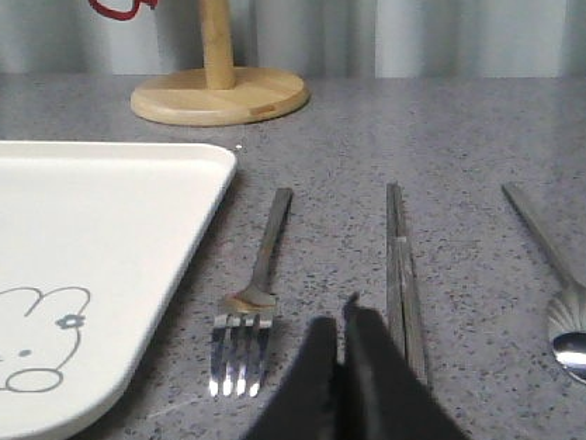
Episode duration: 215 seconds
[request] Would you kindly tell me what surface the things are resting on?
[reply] A grey speckled countertop
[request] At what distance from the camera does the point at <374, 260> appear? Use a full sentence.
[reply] The distance between the lens and the point at <374, 260> is 342 mm.
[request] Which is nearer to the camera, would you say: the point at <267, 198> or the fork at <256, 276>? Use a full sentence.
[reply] Comparing the point at <267, 198> and the fork at <256, 276>, the smaller distance from the camera belongs to the fork at <256, 276>.
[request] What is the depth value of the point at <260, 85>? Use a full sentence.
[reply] The camera is separated from the point at <260, 85> by 591 mm.
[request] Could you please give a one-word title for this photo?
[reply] Cutlery
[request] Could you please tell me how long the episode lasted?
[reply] The episode lasted 215 seconds.
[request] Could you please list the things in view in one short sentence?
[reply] There is a white tray with a face drawn on it, a fork, a spoon, a long thin utensil, a round wooden base with a post, part of something red, and a dark gripper.
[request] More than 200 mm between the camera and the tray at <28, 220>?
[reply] Yep.
